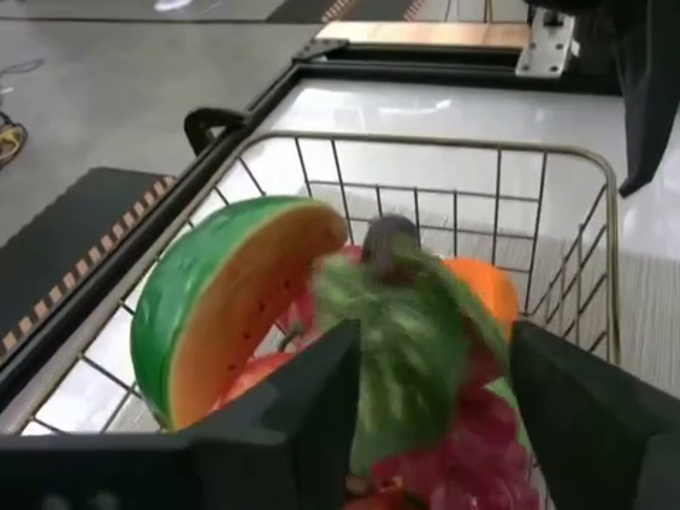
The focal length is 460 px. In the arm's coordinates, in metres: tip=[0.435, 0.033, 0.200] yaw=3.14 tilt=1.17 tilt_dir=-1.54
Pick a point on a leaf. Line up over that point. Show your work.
Leaf: at (407, 347)
Spot straight below the gripper: (440, 393)
Offset right in the picture ≈ -0.008 m
Offset up in the picture ≈ 0.008 m
Picture right, in the arm's axes = (cos(yaw), sin(yaw)) = (cos(3.14), sin(3.14)) = (-1.000, 0.002)
Picture up, in the arm's axes = (-sin(yaw), cos(yaw)) = (-0.002, -1.000)
Move = offset right × picture right + offset up × picture up = -0.008 × (-1.000, 0.002) + 0.008 × (-0.002, -1.000) = (0.008, -0.008) m
Target = tip + move = (0.435, 0.033) + (0.008, -0.008) = (0.443, 0.025) m
Length of the move = √(0.008² + (-0.008)²) = 0.011 m
Lined up before the move (within 0.02 m)? 0.011 < 0.02, so yes
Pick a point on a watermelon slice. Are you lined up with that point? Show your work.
Watermelon slice: at (228, 312)
Spot straight below the gripper: (440, 393)
Offset right in the picture ≈ -0.093 m
Offset up in the picture ≈ 0.072 m
Picture right, in the arm's axes = (cos(yaw), sin(yaw)) = (cos(3.14), sin(3.14)) = (-1.000, 0.002)
Picture up, in the arm's axes = (-sin(yaw), cos(yaw)) = (-0.002, -1.000)
Move = offset right × picture right + offset up × picture up = -0.093 × (-1.000, 0.002) + 0.072 × (-0.002, -1.000) = (0.093, -0.072) m
Target = tip + move = (0.435, 0.033) + (0.093, -0.072) = (0.528, -0.039) m
Length of the move = √(0.093² + (-0.072)²) = 0.118 m
Lined up (within 0.02 m)? 0.118 ≥ 0.02, so no
